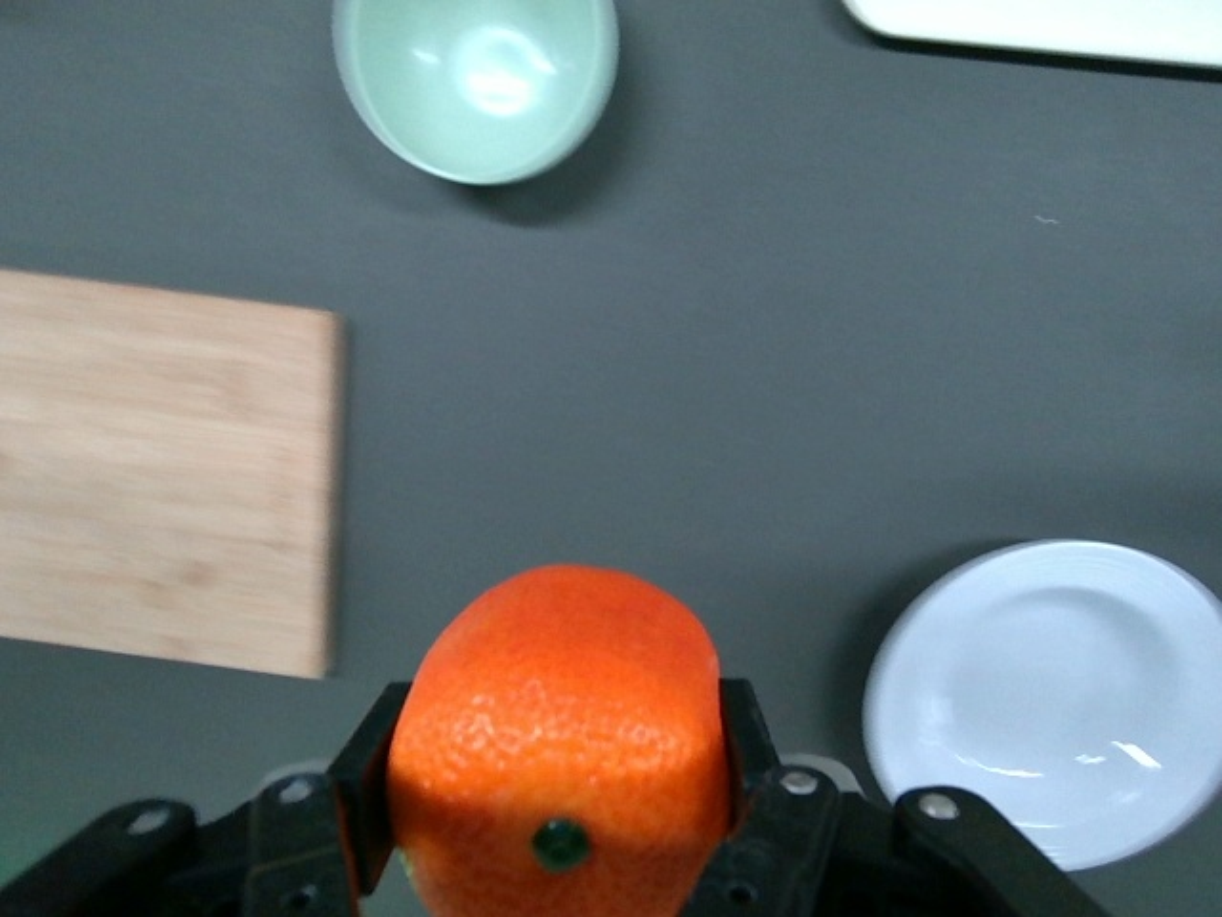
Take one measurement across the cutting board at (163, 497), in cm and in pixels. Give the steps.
Real size: about 23.7 cm
Edge pixels: (157, 656), (172, 293)
Apparent size = sqrt((172 - 157)^2 + (656 - 293)^2) = 363 px
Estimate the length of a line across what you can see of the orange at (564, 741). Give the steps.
Real size: about 5.8 cm
Edge pixels: (392, 741), (722, 741)
Apparent size = 722 - 392 = 330 px
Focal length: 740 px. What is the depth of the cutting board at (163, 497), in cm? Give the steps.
Distance from the camera = focal length * real size / apparent size = 740 * 23.7 / 363 = 48.3 cm
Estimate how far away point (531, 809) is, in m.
0.116
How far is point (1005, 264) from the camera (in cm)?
42.6
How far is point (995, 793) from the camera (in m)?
0.468
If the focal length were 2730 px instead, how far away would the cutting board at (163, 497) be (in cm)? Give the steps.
Distance from the camera = focal length * real size / apparent size = 2730 * 23.7 / 363 = 178.2 cm
